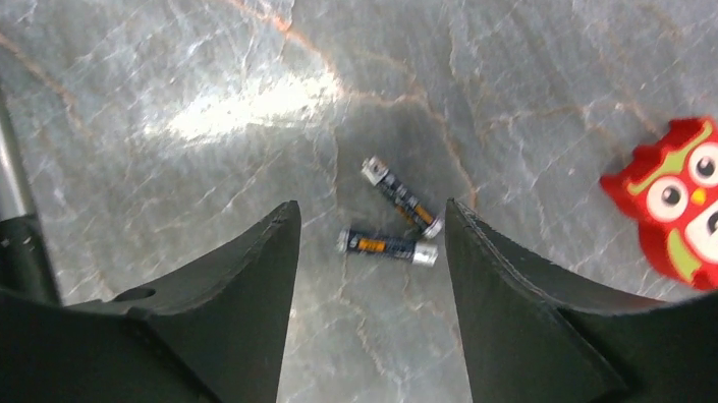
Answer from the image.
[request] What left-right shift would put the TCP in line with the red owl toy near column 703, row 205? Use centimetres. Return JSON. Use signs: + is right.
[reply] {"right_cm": 14}
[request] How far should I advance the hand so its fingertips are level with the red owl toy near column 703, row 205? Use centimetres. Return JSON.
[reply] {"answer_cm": 2}
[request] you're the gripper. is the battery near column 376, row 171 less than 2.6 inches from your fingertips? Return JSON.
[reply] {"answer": true}
